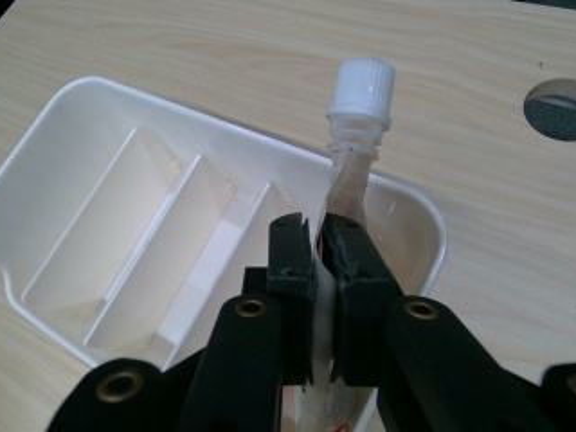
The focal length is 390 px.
point (2, 114) or point (8, 213) farther away: Point (2, 114)
point (553, 285) distance from point (175, 141): 23.8 centimetres
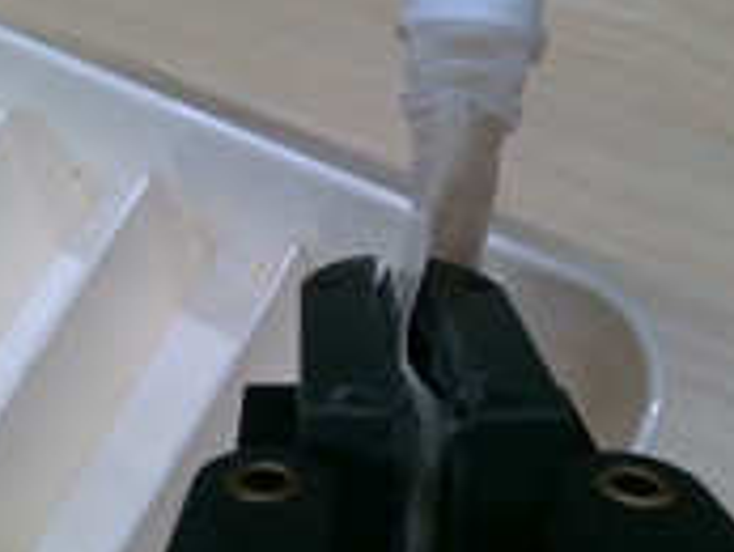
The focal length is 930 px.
the spouted pouch at pixel (456, 171) or point (137, 2) farther away: Point (137, 2)
point (710, 256) distance from the spouted pouch at pixel (456, 171): 20.3 centimetres
